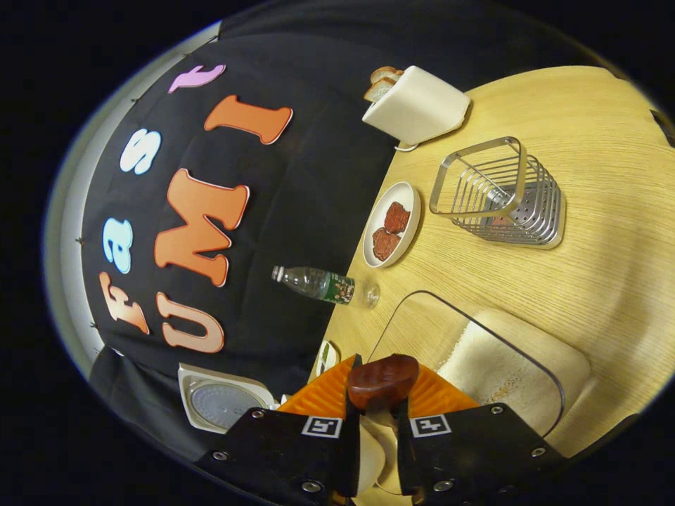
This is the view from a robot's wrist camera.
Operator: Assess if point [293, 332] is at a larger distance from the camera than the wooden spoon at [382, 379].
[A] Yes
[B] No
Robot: [A] Yes
